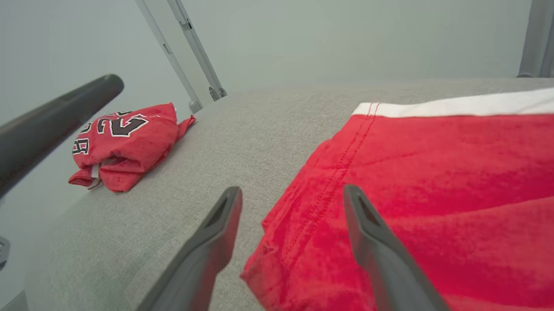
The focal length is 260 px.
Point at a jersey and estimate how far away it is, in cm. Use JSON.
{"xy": [121, 142], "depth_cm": 33.2}
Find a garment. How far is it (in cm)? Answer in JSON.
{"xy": [470, 194], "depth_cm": 11.7}
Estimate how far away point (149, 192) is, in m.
0.319
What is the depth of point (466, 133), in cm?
13.4
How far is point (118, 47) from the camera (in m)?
0.787
